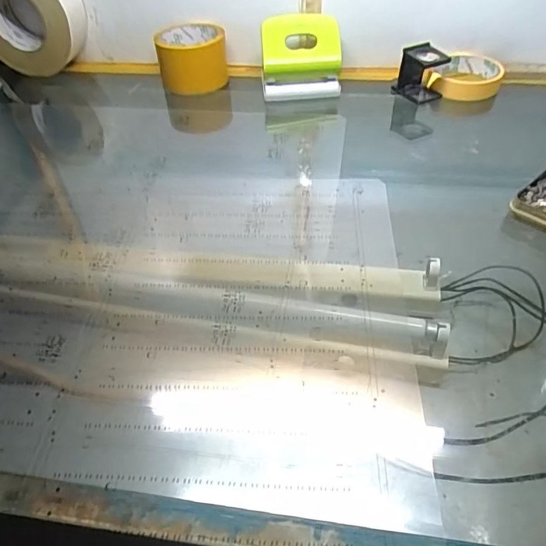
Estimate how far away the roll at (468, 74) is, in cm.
59.1
